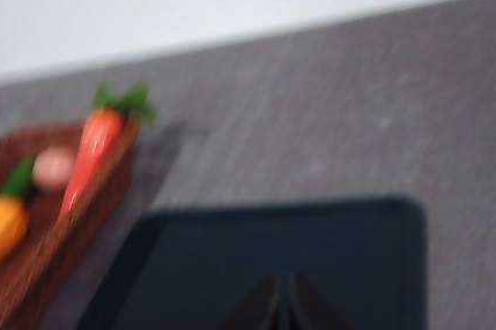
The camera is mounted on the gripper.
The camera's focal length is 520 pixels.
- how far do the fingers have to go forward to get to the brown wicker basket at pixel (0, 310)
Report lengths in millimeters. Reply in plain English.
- In the pointing direction, the distance still to close between the jaws and the brown wicker basket at pixel (0, 310) is 217 mm.
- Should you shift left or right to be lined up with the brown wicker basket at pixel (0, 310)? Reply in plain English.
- The brown wicker basket at pixel (0, 310) lies to the gripper's left.
